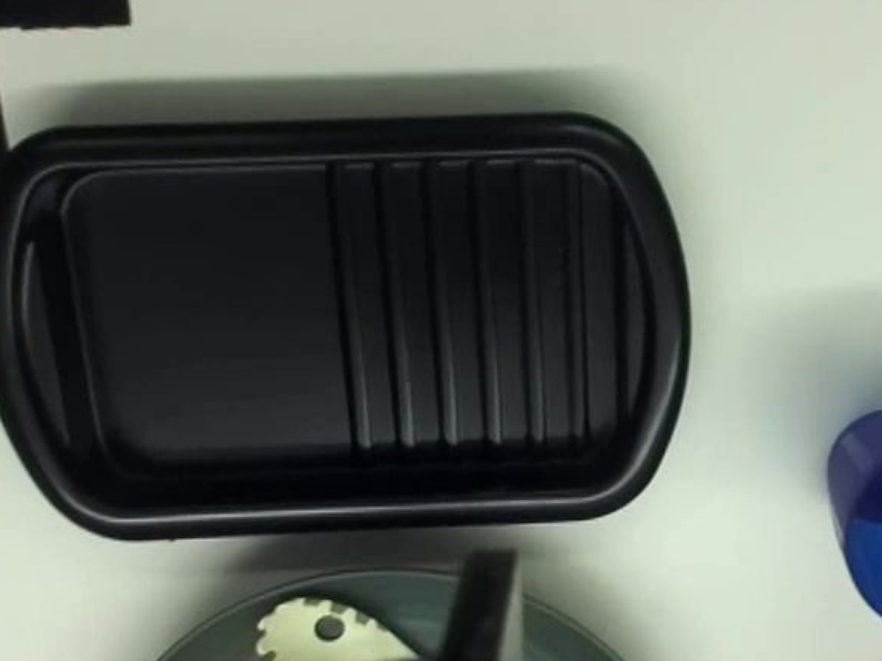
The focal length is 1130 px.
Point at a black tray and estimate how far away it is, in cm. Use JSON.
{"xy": [332, 322], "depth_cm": 43.6}
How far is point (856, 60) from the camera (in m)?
0.42
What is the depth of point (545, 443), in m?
0.45
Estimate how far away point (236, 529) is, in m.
0.43
